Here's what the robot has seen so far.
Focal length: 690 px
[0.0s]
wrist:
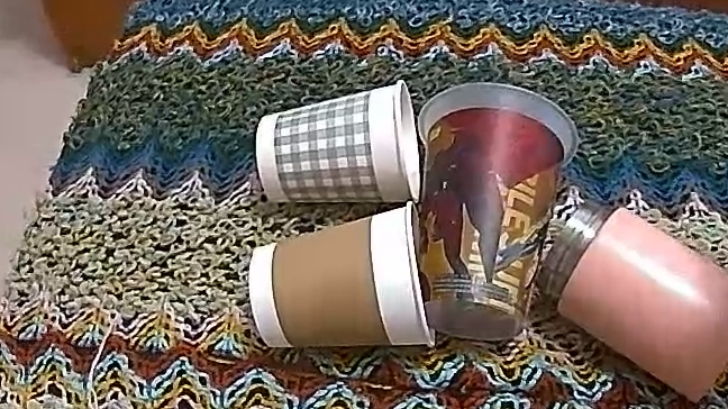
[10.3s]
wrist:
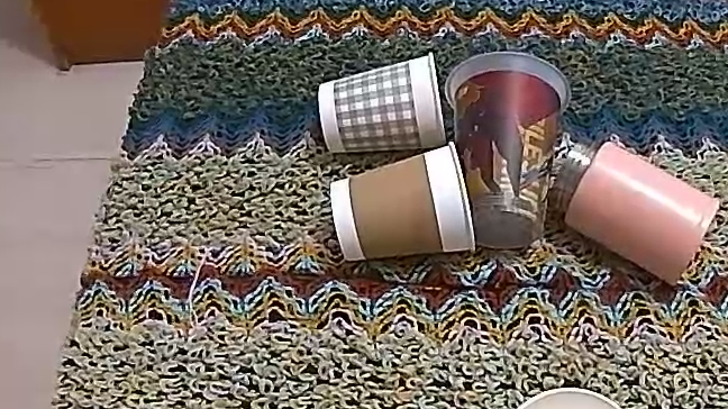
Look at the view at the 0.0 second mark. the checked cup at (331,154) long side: 9.1cm
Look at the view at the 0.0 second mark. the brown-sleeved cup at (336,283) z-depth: 31.7cm
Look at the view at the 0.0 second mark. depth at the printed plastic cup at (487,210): 32.9cm
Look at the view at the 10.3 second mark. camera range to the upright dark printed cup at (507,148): 43.4cm
